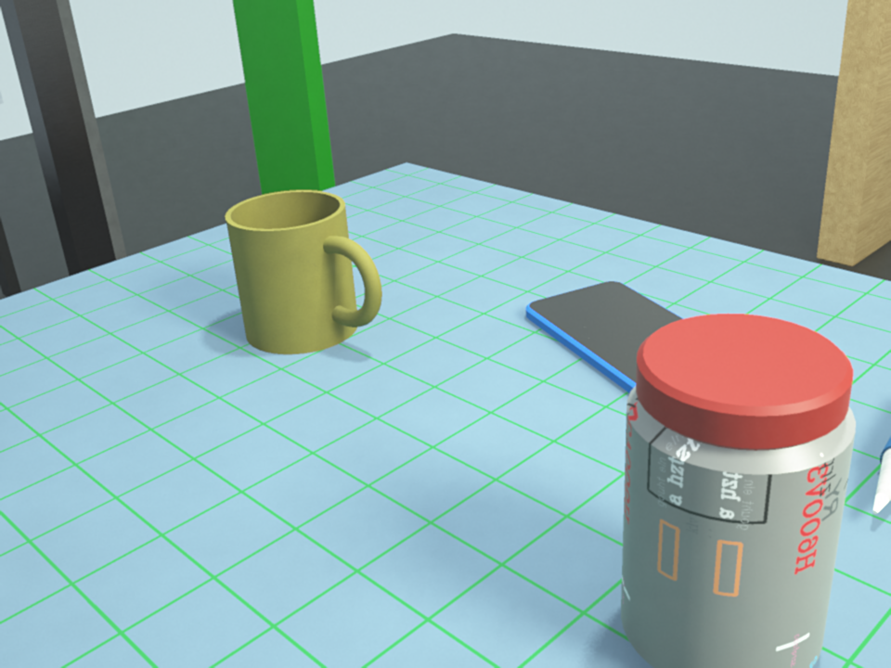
Give me the range from the camera to the jar at <734, 492>.

28.2 centimetres

Answer this for the image: point <40, 265> closer to the camera than the mug at <299, 272>?

No

What distance separates point <634, 616> from the camera?

33.3 centimetres

How far does the mug at <299, 272> sit from the jar at <734, 492>?

32.1 centimetres

